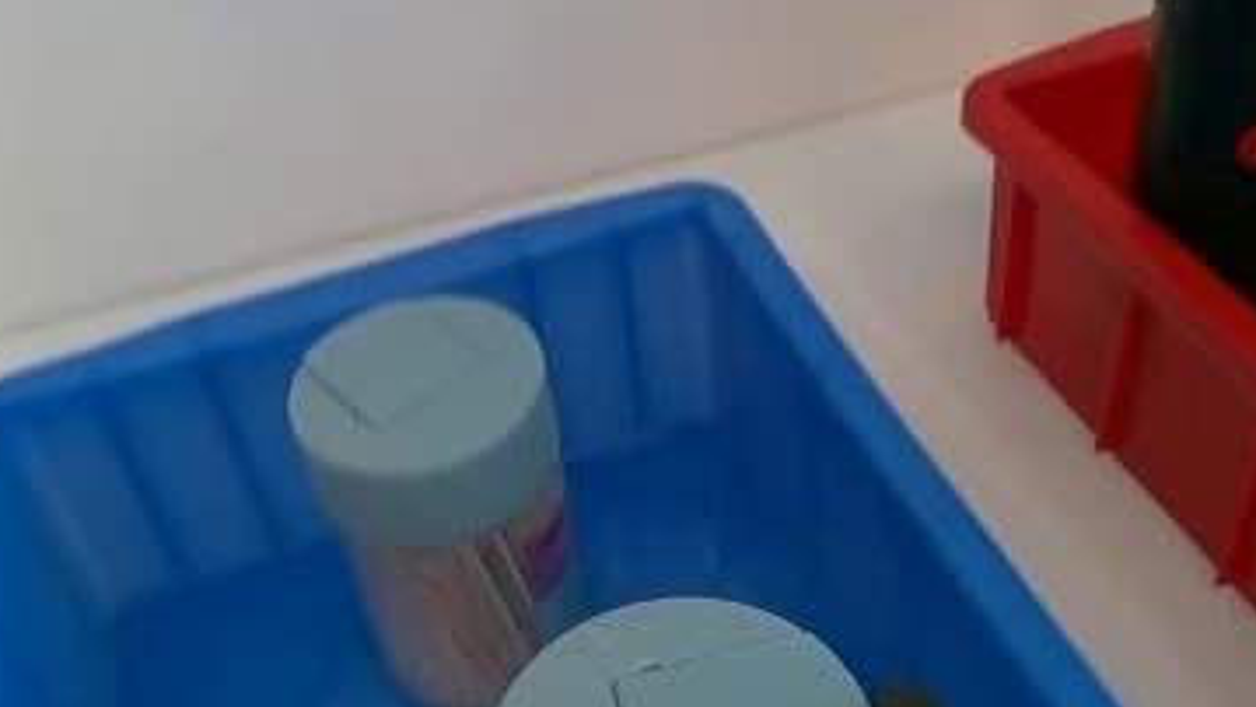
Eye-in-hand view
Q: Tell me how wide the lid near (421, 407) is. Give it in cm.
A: 5
